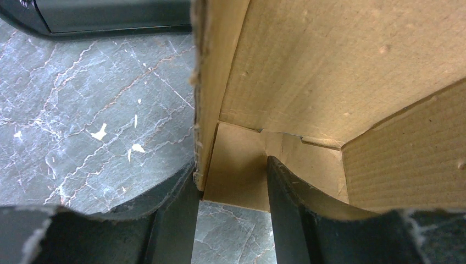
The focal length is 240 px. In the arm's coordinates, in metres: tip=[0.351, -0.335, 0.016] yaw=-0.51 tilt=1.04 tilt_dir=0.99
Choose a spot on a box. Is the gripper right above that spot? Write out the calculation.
Box: pixel (329, 82)
Going straight down, the gripper lands at: (233, 162)
Gap right in the image ≈ 0.035 m
Gap up in the image ≈ 0.031 m
Image right, in the arm's axes = (cos(yaw), sin(yaw)) = (cos(-0.51), sin(-0.51)) = (0.873, -0.488)
Image up, in the arm's axes = (-sin(yaw), cos(yaw)) = (0.488, 0.873)
Move = gap right * image right + gap up * image up = 0.035 * (0.873, -0.488) + 0.031 * (0.488, 0.873) = (0.046, 0.010) m
Target = tip + move = (0.351, -0.335) + (0.046, 0.010) = (0.397, -0.325) m
Length of the move = sqrt(0.046^2 + 0.010^2) = 0.047 m
Lined up (within 0.02 m)? 0.047 >= 0.02, so no
